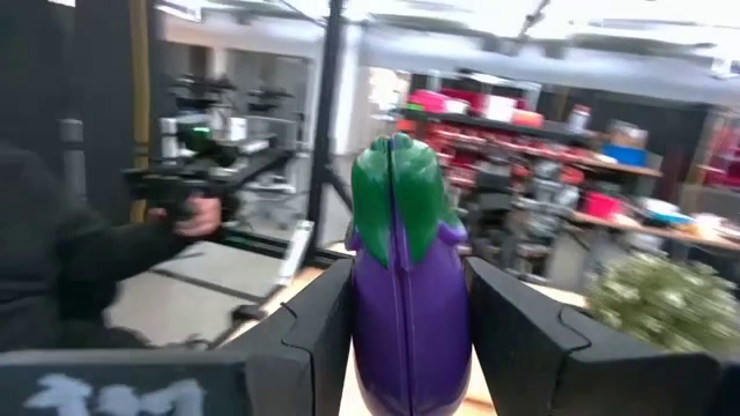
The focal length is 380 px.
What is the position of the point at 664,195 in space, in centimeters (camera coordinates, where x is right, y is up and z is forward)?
(258.2, 12.2, 327.6)

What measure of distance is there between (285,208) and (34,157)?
2.840 metres

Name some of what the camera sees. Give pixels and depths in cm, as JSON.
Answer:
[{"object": "purple toy eggplant", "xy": [407, 294], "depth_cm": 8.2}]

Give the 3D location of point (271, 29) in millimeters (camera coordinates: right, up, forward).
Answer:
(-1146, 2053, 4246)

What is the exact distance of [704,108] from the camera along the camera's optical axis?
3.151 meters

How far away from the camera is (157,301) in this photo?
1.948 meters

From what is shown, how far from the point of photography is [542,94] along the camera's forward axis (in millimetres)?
3631

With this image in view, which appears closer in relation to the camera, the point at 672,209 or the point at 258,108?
the point at 672,209

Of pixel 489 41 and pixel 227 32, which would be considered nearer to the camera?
pixel 489 41

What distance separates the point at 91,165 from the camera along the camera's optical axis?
6.479 feet

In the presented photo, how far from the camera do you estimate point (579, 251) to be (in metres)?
2.732

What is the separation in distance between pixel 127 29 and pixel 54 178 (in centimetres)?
179.1

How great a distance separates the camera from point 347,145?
16.724 feet

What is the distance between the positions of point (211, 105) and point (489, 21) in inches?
113.71

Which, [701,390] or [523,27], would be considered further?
[523,27]

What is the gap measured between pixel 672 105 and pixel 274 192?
3.594 meters

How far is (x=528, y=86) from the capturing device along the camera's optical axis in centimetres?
379.4

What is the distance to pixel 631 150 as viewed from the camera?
322.9 centimetres
